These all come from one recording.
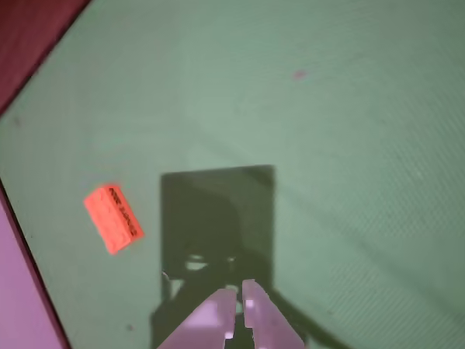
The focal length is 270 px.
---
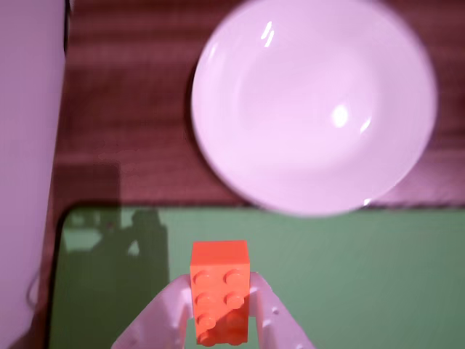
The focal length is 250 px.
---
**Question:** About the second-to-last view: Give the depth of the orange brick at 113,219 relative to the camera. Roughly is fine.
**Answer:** Approximately 141 mm.

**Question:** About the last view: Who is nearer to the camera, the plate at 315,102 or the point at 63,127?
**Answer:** The plate at 315,102 is closer to the camera.

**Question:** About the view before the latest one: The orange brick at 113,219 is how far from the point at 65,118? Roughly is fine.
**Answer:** About 80 mm.

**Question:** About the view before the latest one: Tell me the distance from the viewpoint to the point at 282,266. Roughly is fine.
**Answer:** That's 112 mm.

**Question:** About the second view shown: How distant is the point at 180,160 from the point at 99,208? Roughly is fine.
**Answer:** 86 mm or so.

